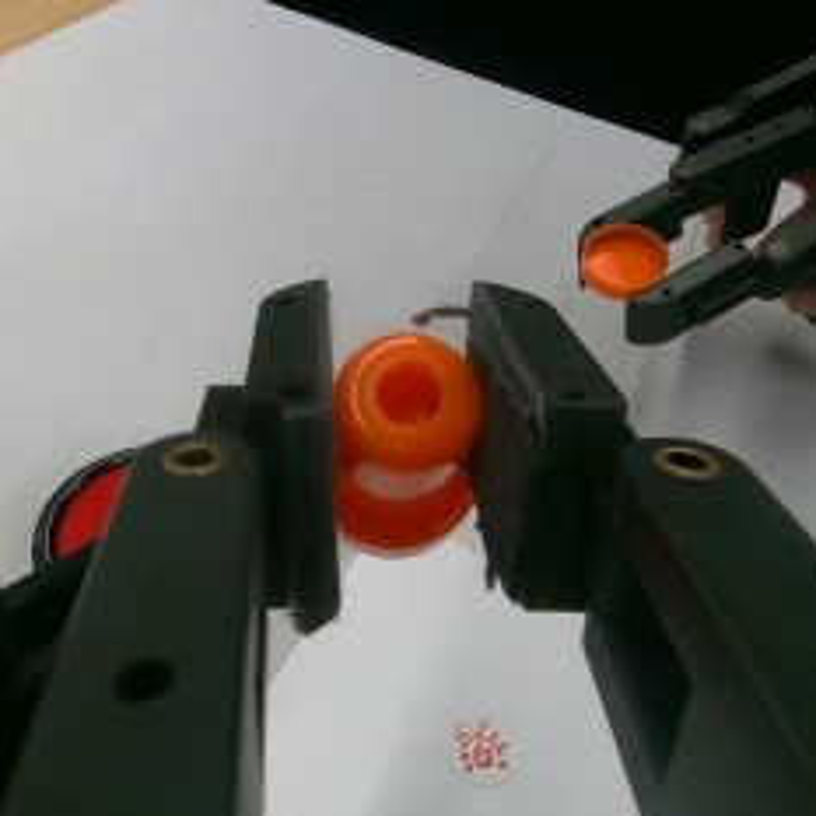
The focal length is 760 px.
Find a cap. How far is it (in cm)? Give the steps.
Position in the image: (625, 260)
Endpoints: (583, 262), (670, 262)
Size in pixels = 670 − 583 = 87 px
Real size ≈ 2.7 cm
Depth = focal length × real size ÷ size in pixels = 760 × 2.7 ÷ 87 = 23.6 cm
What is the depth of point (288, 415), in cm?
7.7
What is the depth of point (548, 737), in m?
0.217
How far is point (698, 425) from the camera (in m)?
0.311
